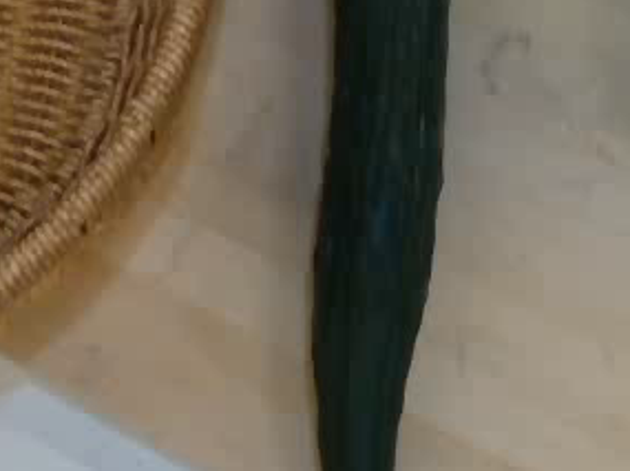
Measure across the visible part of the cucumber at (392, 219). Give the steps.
Real size ~ 3.4 cm
Opposite edges: (319, 216), (433, 222)
Size in pixels = sqrt((433 - 319)**2 + (222 - 216)**2) = 114 px
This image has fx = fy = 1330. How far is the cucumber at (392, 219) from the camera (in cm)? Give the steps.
Depth = focal length * real size / size in pixels = 1330 * 3.4 / 114 = 39.7 cm
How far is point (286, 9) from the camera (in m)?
0.45
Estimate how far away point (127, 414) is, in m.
0.43
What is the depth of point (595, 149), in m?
0.41
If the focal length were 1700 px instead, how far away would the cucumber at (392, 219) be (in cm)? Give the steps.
Depth = focal length * real size / size in pixels = 1700 * 3.4 / 114 = 50.7 cm
